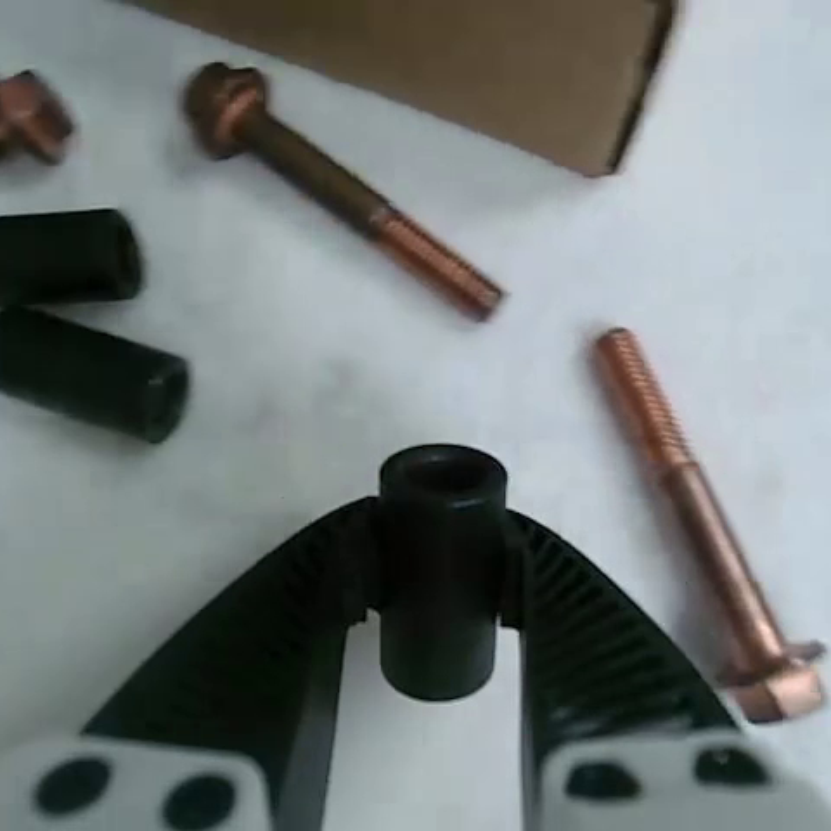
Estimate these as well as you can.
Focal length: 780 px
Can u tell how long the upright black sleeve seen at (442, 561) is It comes to about 1.6 in.
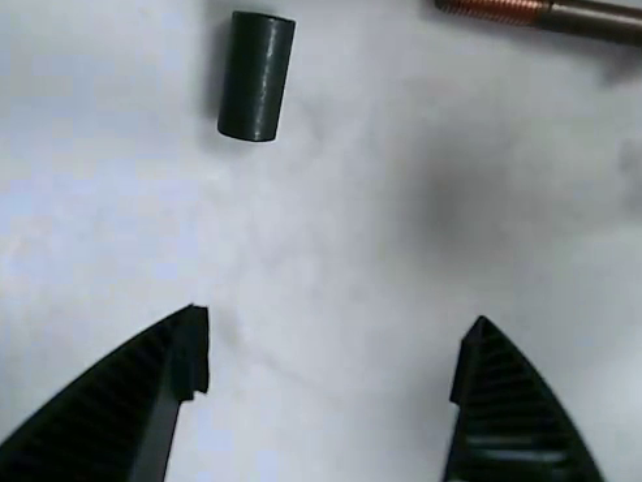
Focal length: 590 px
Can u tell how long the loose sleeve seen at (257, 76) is It comes to about 1.4 in.
